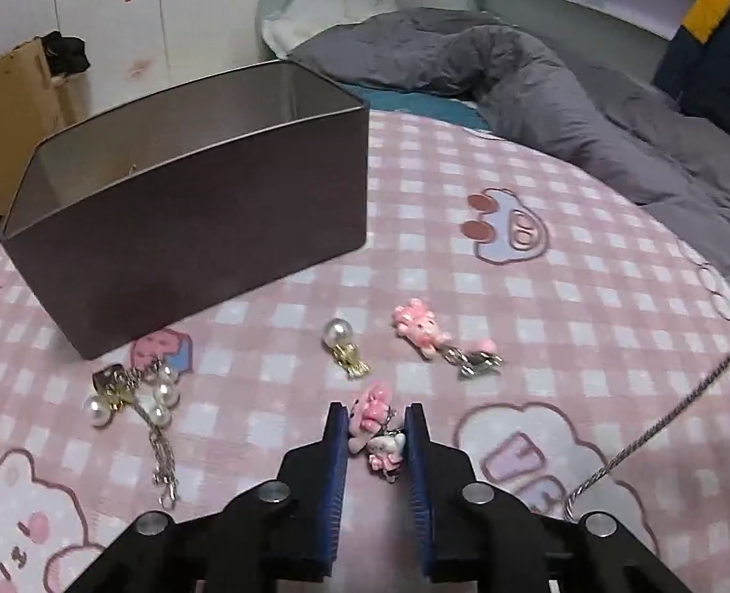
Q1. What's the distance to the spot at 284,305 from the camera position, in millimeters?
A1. 160 millimeters

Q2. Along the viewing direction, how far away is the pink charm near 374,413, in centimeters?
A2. 12.5 centimeters

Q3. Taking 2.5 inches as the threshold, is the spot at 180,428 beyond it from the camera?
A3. yes

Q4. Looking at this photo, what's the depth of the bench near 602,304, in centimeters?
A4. 16.4 centimeters

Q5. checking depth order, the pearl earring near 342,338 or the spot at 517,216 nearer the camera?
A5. the pearl earring near 342,338

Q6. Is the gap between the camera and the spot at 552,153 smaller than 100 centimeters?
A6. yes

